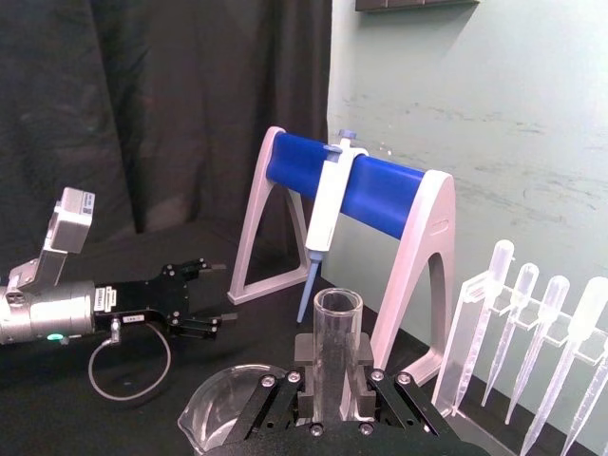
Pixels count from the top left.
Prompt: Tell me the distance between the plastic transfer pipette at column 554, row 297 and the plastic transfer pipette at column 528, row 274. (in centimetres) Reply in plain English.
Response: The distance is about 2.5 cm.

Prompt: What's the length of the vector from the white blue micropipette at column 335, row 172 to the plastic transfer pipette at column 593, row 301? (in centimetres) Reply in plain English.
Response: It's about 25.0 cm.

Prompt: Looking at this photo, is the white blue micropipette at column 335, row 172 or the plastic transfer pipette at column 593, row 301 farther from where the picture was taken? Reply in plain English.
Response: Looks like the white blue micropipette.

